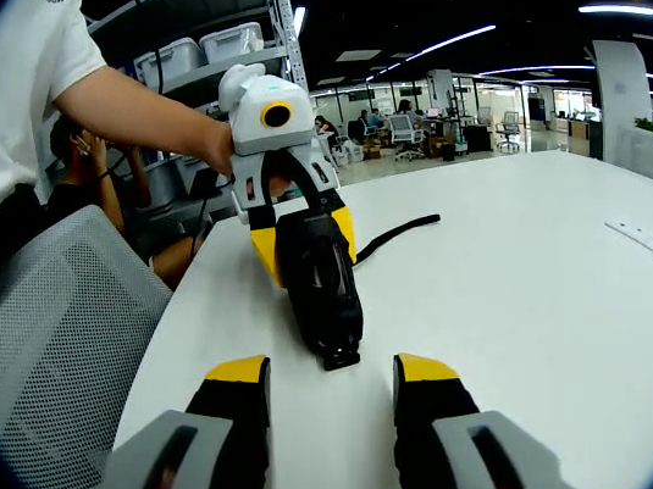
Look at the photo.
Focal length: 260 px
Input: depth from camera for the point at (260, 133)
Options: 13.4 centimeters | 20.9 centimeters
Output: 20.9 centimeters
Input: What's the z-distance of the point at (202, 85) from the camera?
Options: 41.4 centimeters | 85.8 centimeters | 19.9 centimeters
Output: 85.8 centimeters
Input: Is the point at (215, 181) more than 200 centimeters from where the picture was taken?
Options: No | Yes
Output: No
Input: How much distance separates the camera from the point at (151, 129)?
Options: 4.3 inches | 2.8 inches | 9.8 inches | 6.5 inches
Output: 9.8 inches
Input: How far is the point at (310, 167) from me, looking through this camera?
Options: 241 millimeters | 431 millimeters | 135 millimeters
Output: 241 millimeters
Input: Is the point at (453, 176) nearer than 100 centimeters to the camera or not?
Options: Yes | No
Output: Yes
